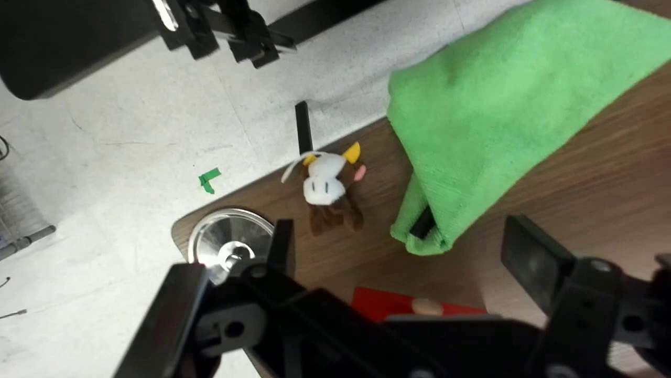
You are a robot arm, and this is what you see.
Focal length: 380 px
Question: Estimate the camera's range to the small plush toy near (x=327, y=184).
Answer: The camera is separated from the small plush toy near (x=327, y=184) by 28.6 cm.

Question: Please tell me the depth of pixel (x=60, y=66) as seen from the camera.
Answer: The scene depth at pixel (x=60, y=66) is 26.6 cm.

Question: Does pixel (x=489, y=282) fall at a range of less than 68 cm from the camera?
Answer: yes

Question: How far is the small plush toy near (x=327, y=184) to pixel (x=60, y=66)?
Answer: Pixel (x=60, y=66) lies at a distance from the small plush toy near (x=327, y=184) of about 20.3 cm.

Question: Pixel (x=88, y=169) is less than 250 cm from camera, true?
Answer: yes

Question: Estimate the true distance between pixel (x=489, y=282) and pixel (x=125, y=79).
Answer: Pixel (x=125, y=79) lies at a distance from pixel (x=489, y=282) of about 108.0 cm.

